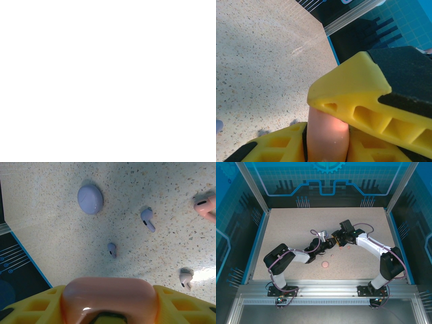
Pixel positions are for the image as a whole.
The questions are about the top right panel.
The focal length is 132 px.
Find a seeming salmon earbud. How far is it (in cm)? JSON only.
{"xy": [327, 131], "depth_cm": 6.1}
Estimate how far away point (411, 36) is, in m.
0.550
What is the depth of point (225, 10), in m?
0.220
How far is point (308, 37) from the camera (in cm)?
47.0
